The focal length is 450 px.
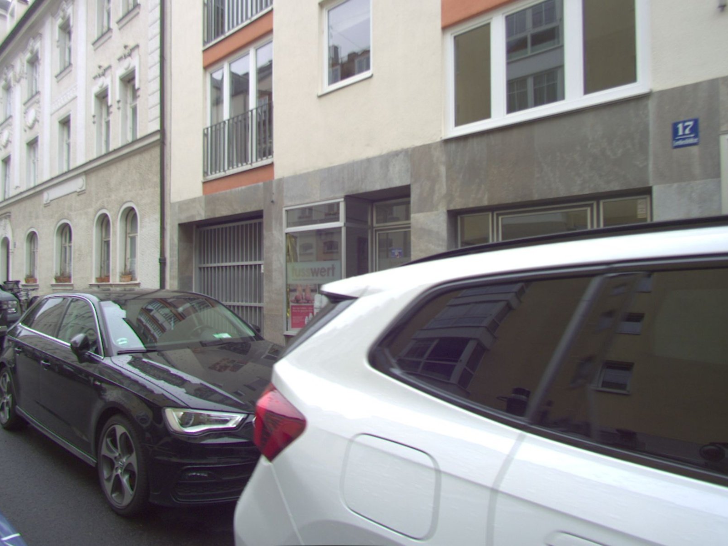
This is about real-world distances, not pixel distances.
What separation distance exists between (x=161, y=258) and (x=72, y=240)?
7609 millimetres

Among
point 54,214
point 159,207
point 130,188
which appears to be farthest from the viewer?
point 54,214

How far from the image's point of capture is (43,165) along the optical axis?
50.8 ft

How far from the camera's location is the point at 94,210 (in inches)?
500

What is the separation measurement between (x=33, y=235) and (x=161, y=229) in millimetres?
10480

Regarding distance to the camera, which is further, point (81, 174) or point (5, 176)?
point (5, 176)

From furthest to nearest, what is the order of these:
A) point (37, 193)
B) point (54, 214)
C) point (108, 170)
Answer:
point (37, 193) → point (54, 214) → point (108, 170)

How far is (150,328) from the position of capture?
530 centimetres

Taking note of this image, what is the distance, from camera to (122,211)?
11704mm

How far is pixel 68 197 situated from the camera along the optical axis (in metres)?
14.0

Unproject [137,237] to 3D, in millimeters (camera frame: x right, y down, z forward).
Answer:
(-5999, -913, 11622)

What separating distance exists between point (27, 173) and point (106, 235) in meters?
7.36

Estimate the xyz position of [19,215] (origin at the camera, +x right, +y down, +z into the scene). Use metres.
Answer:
(-13.74, -2.24, 17.21)

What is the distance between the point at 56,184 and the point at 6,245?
7324 millimetres

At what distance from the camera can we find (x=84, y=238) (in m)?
13.1

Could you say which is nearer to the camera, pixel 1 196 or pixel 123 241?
pixel 123 241

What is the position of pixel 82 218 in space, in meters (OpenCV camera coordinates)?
(-8.60, -1.63, 13.27)

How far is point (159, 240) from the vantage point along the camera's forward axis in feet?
34.1

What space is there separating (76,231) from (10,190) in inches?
349

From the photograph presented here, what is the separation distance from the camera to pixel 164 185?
10.2m

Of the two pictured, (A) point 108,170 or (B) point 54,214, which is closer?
(A) point 108,170

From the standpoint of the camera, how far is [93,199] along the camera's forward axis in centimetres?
1269

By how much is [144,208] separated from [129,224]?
1433 millimetres
